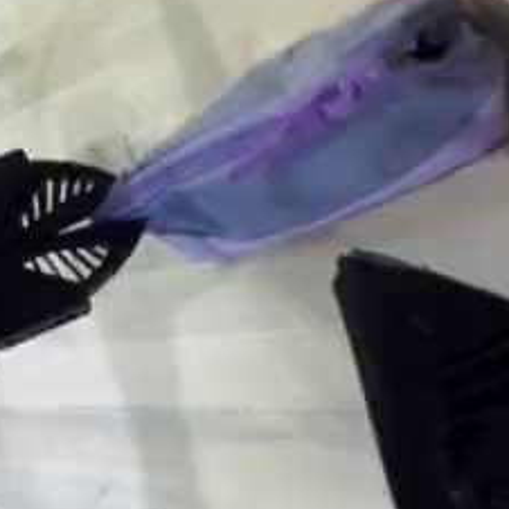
Input: I need the length of the bag. No need to be exact.
Output: 18 centimetres.
Input: Find the distance between the bag and the camera. No need to be exact.
Output: 33 centimetres.
